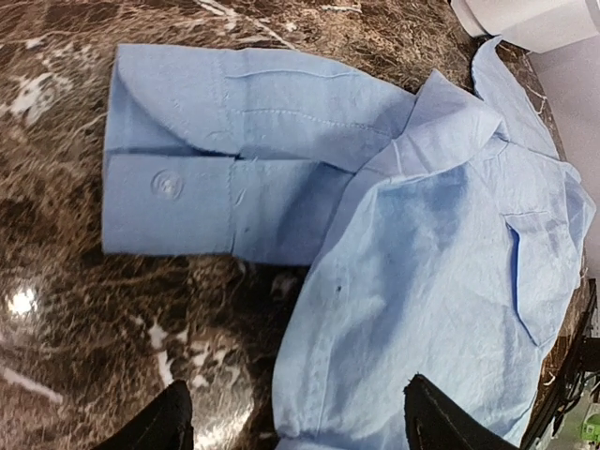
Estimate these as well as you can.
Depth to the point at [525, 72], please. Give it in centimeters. 39.3 centimeters
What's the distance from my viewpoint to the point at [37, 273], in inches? 4.2 inches
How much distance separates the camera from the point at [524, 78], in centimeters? 38.3 centimeters
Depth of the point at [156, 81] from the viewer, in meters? 0.133 meters
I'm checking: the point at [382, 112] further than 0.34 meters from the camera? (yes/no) No
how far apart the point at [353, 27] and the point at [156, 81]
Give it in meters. 0.157 meters
